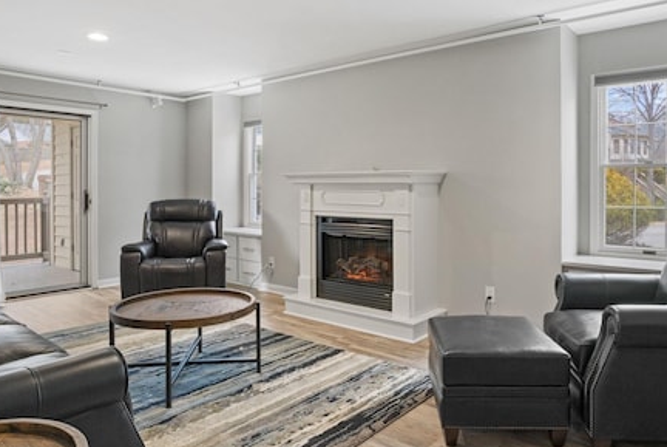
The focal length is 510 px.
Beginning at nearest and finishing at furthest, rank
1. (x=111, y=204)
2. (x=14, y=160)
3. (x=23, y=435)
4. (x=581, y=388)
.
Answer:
(x=23, y=435) < (x=581, y=388) < (x=111, y=204) < (x=14, y=160)

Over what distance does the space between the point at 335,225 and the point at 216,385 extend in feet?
5.89

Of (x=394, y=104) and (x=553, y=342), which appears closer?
(x=553, y=342)

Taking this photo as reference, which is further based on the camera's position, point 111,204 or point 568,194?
point 111,204

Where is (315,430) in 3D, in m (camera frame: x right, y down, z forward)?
(-0.07, 0.97, 2.47)

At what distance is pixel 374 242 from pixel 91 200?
3408 millimetres

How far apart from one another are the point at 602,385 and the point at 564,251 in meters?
1.64

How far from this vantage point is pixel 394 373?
316cm

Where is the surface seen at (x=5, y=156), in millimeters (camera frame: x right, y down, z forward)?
(-4306, -898, 7048)

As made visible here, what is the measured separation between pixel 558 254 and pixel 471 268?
69cm

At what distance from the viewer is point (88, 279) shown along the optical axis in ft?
19.4

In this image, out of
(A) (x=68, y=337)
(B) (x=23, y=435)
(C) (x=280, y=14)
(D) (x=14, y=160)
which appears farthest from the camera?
(D) (x=14, y=160)

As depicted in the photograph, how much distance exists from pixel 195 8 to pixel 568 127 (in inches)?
107

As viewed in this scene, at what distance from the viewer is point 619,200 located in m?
3.61

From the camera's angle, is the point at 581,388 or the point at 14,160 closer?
the point at 581,388

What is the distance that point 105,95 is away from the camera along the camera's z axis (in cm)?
587

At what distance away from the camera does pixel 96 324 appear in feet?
14.6

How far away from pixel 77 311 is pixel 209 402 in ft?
8.77

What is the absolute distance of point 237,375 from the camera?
10.5 feet

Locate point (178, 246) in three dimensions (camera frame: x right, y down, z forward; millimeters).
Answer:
(-1464, 209, 5007)

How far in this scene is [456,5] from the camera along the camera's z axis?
316cm

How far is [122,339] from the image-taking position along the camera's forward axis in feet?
13.1

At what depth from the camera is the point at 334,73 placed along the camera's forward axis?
15.6 feet
